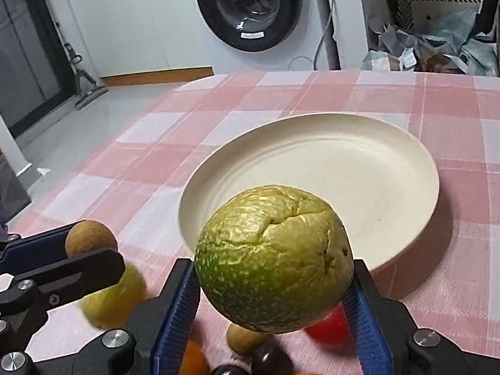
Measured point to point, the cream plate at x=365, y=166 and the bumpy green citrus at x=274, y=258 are 22.9cm apart.
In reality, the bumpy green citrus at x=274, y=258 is 4.6cm wide.
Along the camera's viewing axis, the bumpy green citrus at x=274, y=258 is 9.3cm out.
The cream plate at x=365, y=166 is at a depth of 30.4cm.
